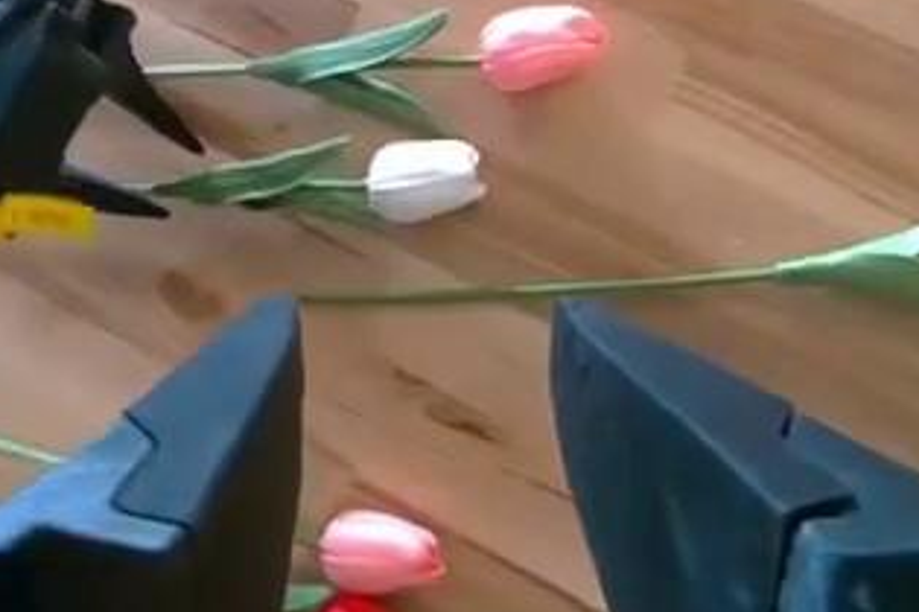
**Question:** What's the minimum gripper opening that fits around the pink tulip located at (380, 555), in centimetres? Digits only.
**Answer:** 2.8

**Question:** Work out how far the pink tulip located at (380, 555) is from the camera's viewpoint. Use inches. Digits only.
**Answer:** 14.1

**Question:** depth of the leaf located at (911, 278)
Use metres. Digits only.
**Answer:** 0.352

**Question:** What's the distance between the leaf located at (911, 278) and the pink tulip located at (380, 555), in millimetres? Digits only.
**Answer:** 224

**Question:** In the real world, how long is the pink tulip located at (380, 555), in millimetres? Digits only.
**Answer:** 48

